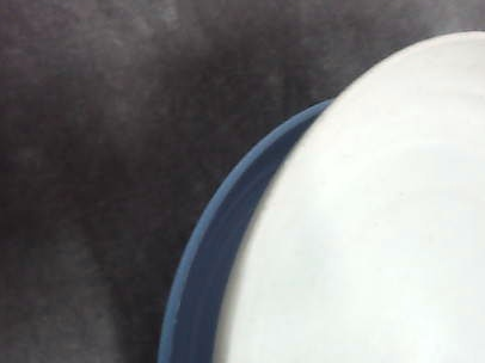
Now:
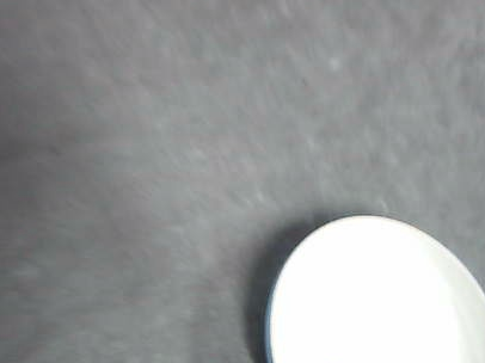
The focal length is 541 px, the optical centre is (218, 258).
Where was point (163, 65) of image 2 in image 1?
out of view
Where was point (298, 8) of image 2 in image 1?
out of view
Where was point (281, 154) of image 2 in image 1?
out of view
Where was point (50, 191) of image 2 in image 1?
out of view
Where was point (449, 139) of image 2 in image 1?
out of view
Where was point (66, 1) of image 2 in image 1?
out of view
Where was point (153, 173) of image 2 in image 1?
out of view
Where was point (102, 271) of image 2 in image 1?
out of view
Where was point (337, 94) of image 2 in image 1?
out of view
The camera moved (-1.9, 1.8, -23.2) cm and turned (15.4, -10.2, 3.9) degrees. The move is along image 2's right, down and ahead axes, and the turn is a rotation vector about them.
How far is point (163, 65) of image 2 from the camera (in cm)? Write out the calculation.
Same point in image 1: out of view, so can't triangulate
Depth by eye ≈ 43.9 cm
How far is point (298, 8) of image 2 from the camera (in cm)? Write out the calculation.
Same point in image 1: out of view, so can't triangulate
Depth by eye ≈ 49.9 cm
